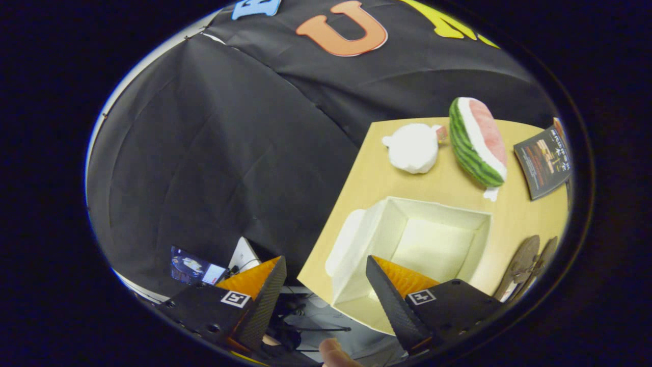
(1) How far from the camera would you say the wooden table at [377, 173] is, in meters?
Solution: 0.557m
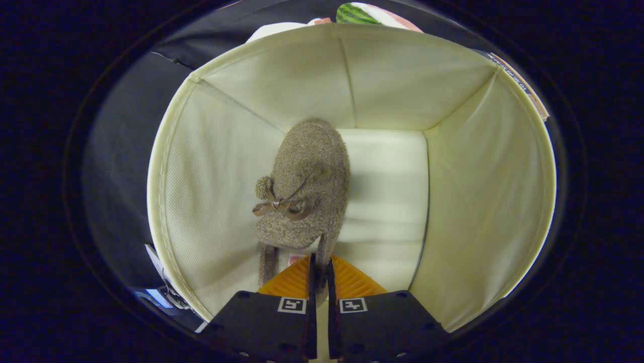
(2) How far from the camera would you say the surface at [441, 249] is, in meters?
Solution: 0.117m
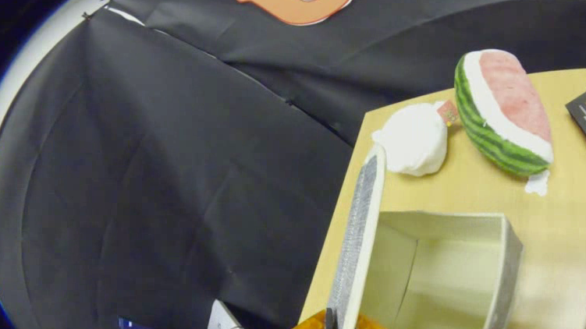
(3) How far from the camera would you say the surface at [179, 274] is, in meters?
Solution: 0.891m
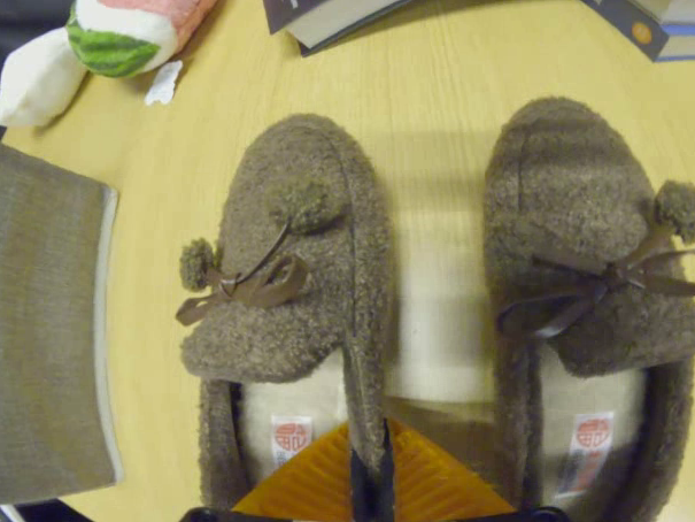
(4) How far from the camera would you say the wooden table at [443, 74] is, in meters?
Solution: 0.209m
